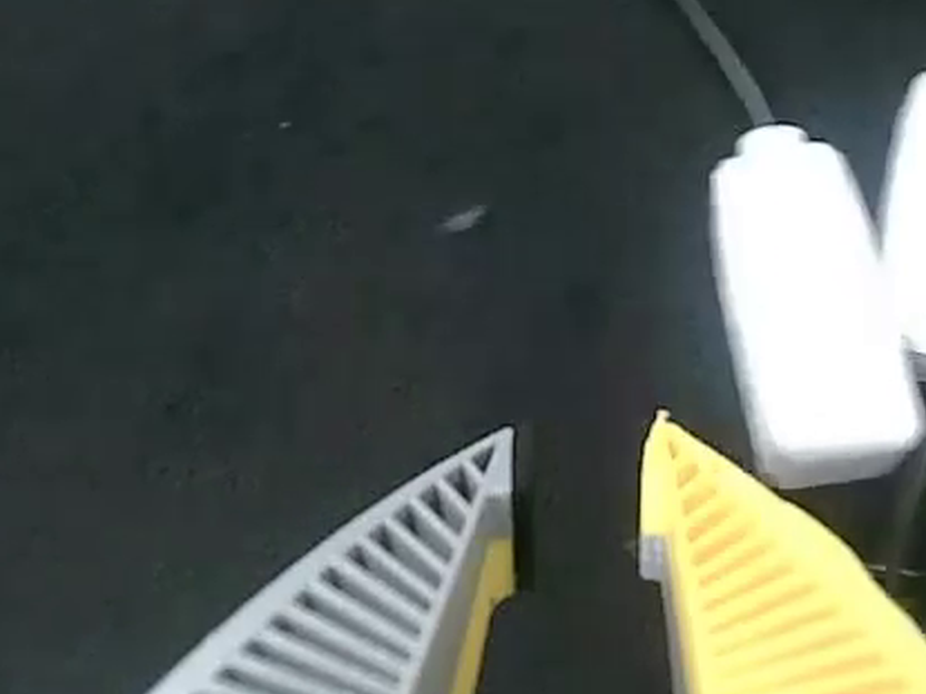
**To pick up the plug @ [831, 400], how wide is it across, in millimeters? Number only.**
23

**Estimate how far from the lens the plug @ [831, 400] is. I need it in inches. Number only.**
5.4

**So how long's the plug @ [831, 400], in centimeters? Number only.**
5.3

